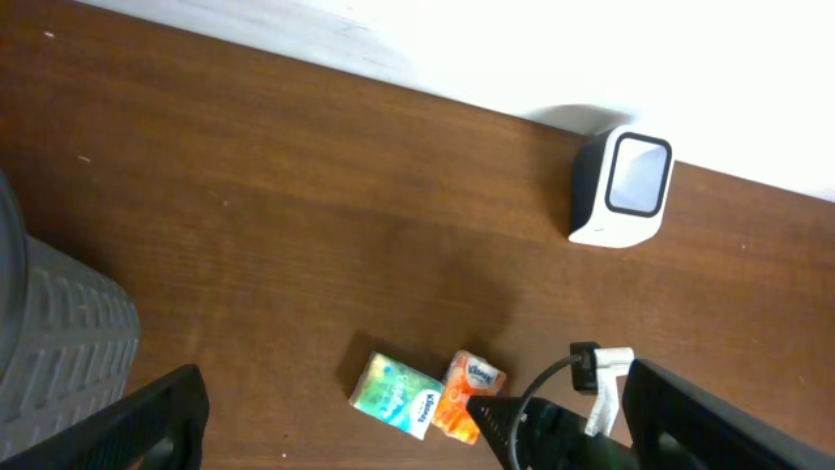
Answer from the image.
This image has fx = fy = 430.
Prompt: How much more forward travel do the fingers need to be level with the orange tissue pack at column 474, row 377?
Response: It's 24.0 centimeters.

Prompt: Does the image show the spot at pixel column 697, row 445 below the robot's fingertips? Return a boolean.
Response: True.

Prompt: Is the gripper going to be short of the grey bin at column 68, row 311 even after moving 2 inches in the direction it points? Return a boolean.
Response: True

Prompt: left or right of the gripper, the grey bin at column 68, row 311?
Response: For the grey bin at column 68, row 311, it's left.

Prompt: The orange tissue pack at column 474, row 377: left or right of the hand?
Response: The orange tissue pack at column 474, row 377? right.

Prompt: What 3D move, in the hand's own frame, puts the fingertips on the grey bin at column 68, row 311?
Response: The fingertips will meet the grey bin at column 68, row 311 after a gripper-frame move of 18.4 centimeters to the left, 6.1 centimeters down and 11.0 centimeters forward.

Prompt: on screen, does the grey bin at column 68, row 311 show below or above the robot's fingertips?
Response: In the frame, the grey bin at column 68, row 311 is above the robot's fingertips.

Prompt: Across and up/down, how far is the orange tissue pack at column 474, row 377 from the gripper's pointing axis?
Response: It's 5.4 centimeters to the right and 23.5 centimeters down in the gripper's frame.

